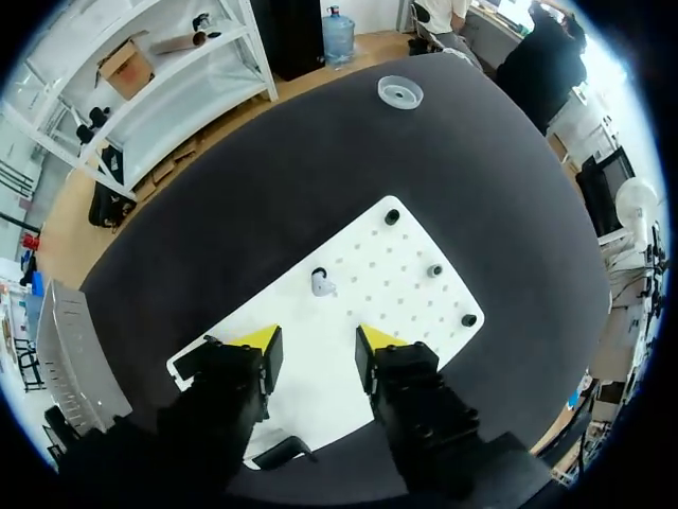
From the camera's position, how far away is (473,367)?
167mm

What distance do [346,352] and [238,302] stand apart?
0.350 ft

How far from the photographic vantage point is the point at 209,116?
38.85 inches

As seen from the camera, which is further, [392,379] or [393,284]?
[393,284]

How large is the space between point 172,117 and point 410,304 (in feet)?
5.345

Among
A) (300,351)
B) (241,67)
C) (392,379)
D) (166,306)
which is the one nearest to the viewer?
(392,379)

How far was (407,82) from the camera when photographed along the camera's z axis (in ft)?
0.764

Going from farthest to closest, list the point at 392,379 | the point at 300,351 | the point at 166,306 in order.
1. the point at 166,306
2. the point at 300,351
3. the point at 392,379

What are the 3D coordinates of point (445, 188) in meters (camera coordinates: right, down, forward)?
(0.126, -0.063, 0.207)

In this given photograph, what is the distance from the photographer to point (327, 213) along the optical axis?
20.6 cm

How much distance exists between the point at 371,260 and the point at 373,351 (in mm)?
108

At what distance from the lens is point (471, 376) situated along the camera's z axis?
16.5 cm

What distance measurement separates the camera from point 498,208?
200 millimetres

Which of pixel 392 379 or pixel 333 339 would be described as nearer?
pixel 392 379

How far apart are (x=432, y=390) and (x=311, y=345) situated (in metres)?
0.128

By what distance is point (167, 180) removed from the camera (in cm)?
106.9

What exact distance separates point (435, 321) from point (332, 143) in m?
0.205

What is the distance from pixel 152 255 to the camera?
208 mm

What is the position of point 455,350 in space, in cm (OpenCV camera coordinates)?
(11.9, 9.5, 16.7)

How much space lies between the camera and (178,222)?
214 mm

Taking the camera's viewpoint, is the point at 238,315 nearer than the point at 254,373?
No

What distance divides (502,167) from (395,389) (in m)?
0.297

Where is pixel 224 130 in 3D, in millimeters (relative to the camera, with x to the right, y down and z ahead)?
(-613, -702, 1116)
